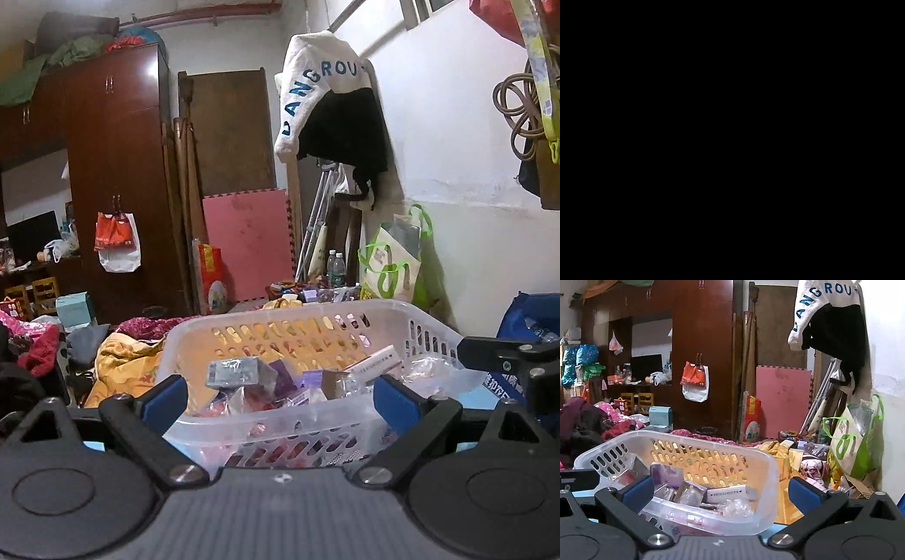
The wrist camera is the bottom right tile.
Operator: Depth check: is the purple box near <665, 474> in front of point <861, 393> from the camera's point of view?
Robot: Yes
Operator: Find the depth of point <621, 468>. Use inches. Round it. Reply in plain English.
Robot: The depth of point <621, 468> is 14 in.
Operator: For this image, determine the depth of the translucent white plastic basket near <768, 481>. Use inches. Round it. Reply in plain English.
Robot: The distance from the camera to the translucent white plastic basket near <768, 481> is 11 in.
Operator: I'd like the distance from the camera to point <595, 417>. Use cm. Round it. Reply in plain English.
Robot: Along the camera's viewing axis, point <595, 417> is 104 cm out.
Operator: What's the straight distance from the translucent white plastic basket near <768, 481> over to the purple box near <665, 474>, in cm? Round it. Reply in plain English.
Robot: The vector from the translucent white plastic basket near <768, 481> to the purple box near <665, 474> has a length of 16 cm.
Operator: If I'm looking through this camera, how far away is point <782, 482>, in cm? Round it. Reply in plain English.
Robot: The camera is separated from point <782, 482> by 84 cm.
